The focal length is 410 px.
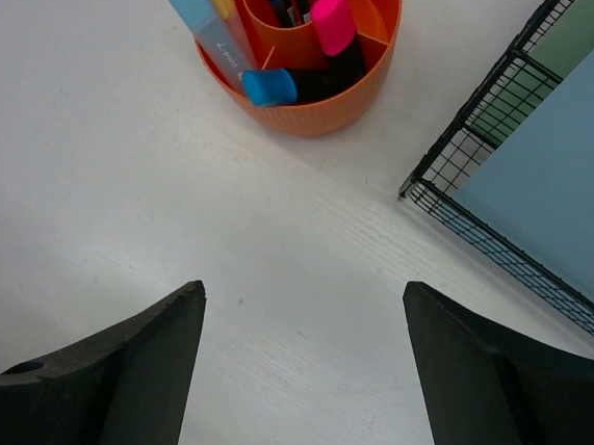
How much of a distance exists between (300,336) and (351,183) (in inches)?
5.63

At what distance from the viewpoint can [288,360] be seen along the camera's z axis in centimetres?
36.0

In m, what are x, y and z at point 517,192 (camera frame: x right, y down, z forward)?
(0.137, -0.018, 0.249)

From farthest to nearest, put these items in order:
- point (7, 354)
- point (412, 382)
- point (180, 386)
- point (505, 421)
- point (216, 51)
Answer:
point (7, 354) → point (412, 382) → point (216, 51) → point (180, 386) → point (505, 421)

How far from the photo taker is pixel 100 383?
0.076m

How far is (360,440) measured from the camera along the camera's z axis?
0.346 meters

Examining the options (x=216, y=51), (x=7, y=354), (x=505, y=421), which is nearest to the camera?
(x=505, y=421)

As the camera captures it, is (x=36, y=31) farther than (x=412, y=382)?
Yes

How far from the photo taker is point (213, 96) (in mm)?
390

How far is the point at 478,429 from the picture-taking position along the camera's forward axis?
85 mm

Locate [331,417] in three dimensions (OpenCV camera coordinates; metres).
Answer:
(0.030, 0.170, 0.351)

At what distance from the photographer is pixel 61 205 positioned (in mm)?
404

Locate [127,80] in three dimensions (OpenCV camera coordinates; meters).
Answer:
(-0.166, -0.139, 0.405)

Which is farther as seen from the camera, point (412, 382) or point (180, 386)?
point (412, 382)

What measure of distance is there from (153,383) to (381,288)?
0.276 m

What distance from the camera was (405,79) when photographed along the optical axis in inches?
14.40

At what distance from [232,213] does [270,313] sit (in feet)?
0.319

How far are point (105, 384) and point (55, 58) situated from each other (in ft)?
1.455

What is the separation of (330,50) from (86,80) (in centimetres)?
27.3

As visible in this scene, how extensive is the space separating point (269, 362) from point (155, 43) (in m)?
0.323

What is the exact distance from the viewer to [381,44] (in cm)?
27.6

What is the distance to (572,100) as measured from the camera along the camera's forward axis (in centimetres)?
19.9

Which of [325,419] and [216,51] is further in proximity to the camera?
[325,419]
